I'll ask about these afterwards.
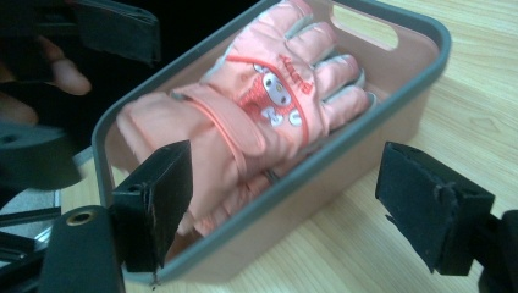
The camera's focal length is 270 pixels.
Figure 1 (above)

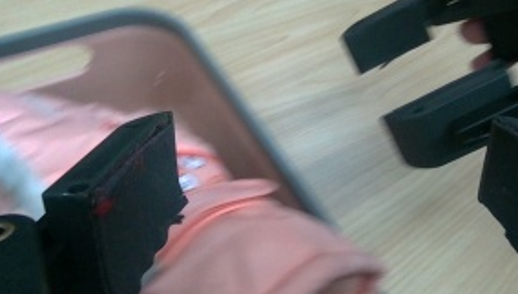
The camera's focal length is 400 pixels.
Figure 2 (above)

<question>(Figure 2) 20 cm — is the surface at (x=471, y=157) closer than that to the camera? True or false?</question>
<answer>False</answer>
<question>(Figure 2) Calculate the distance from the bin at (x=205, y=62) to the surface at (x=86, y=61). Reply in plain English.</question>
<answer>Looks like 8.6 cm.</answer>
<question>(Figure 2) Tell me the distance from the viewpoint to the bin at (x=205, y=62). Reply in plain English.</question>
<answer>Around 23.0 cm.</answer>
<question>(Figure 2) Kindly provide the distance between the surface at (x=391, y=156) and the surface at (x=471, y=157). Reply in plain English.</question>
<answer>roughly 7.1 cm</answer>
